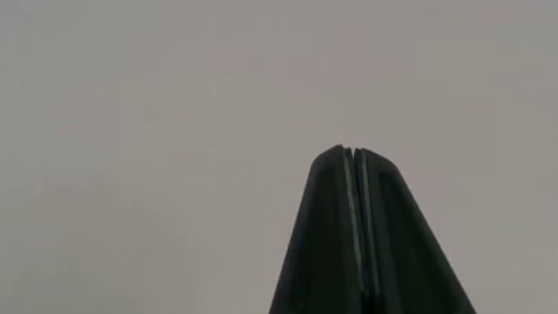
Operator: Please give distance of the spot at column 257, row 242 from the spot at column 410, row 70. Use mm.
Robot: 216
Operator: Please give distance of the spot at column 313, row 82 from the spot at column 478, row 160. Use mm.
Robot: 157
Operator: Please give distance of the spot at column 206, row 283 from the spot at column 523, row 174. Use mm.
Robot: 238
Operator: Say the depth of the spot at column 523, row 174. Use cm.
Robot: 35.9
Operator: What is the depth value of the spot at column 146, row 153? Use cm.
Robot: 40.7
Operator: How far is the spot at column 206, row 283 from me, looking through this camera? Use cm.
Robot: 32.7
